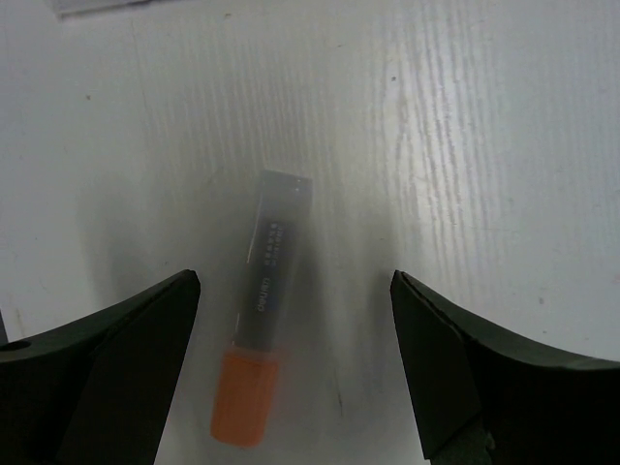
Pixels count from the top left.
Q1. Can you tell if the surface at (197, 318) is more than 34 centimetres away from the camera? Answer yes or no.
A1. no

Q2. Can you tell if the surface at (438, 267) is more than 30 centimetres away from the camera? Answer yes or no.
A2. no

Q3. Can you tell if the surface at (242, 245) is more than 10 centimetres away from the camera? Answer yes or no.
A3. yes

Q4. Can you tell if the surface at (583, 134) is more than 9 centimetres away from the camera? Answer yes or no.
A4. yes

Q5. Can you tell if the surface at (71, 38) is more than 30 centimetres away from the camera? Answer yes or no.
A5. no

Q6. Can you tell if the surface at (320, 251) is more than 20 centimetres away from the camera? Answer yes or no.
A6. no

